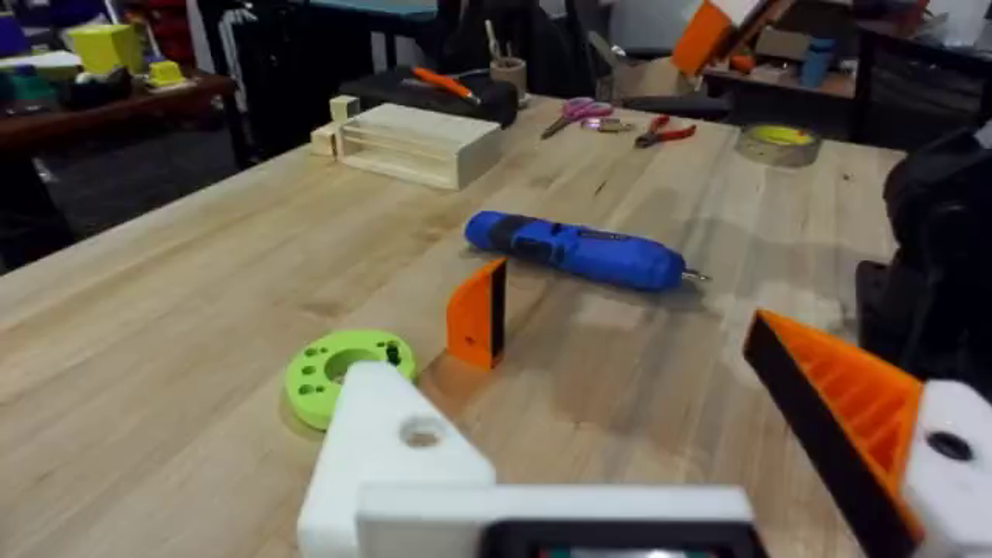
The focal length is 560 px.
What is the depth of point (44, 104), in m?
1.283
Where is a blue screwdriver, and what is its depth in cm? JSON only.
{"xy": [614, 258], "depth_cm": 48.8}
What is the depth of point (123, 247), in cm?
56.4
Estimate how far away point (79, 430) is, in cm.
36.7
